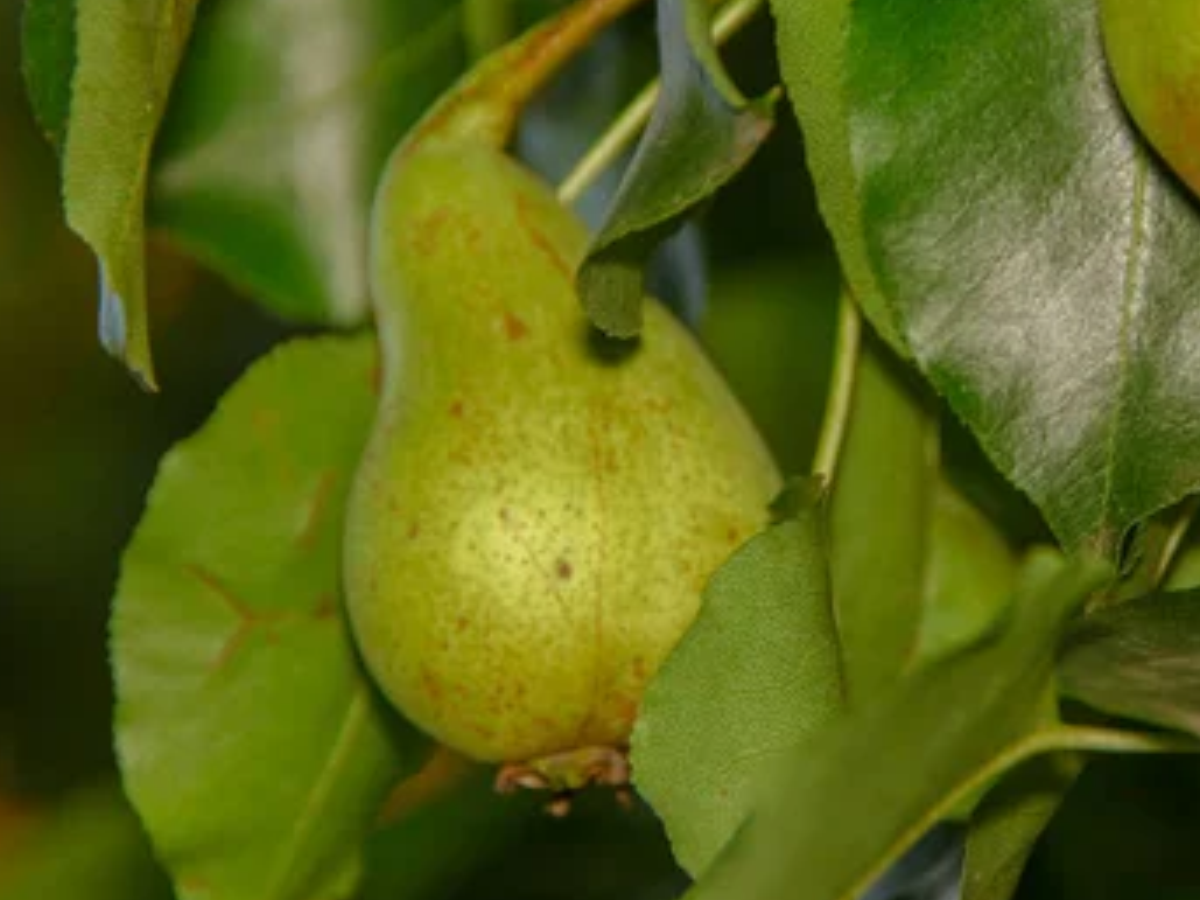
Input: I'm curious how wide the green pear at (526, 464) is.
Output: About 4.8 centimeters
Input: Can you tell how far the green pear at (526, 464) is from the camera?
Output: About 49.4 centimeters
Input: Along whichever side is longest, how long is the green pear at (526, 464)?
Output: About 8.4 centimeters
